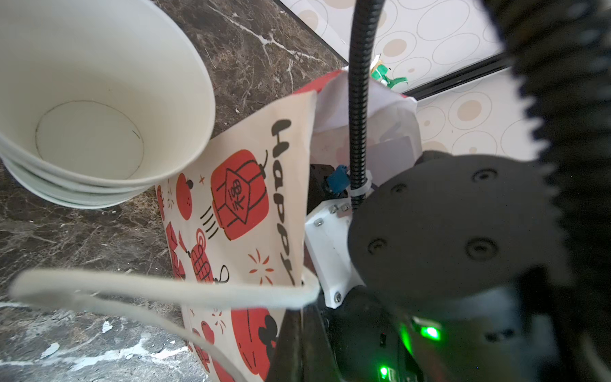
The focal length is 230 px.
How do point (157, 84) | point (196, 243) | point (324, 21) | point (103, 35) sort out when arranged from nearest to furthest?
point (103, 35) < point (157, 84) < point (196, 243) < point (324, 21)

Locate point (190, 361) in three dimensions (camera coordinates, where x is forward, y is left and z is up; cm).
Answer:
(28.1, 14.2, -19.7)

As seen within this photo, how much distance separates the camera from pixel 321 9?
0.51 metres

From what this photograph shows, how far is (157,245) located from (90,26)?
21.9 centimetres

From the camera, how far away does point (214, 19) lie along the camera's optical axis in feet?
1.15

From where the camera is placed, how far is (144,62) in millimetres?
135

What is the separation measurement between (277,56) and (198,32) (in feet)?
0.48

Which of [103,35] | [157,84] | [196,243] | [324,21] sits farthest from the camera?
[324,21]

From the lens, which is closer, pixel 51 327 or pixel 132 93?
pixel 132 93

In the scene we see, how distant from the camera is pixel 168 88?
14.5cm

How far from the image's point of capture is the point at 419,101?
0.78 m

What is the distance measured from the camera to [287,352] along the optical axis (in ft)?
0.23

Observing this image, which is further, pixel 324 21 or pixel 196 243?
pixel 324 21

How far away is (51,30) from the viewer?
0.344 ft

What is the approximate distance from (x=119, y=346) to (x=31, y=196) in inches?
6.35

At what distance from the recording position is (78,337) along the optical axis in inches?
8.47

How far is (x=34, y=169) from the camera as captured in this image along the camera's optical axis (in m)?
0.08

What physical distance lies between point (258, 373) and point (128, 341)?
19.6 centimetres

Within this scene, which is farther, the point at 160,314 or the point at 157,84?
the point at 160,314

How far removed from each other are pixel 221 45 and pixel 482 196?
402mm

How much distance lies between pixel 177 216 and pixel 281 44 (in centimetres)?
38.0

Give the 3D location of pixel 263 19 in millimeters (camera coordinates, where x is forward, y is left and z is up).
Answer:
(420, 78, 297)

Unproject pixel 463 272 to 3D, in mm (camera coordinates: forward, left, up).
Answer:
(57, -39, -19)
